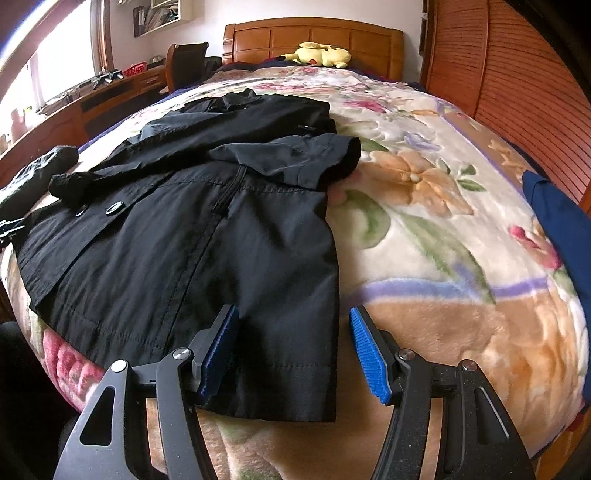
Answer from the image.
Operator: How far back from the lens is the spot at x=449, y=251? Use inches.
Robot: Its depth is about 6.1 inches.
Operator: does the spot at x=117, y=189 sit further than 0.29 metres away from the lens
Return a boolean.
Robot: false
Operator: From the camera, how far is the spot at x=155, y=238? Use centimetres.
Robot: 14.3 centimetres from the camera.
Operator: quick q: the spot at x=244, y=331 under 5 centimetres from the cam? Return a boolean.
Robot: false
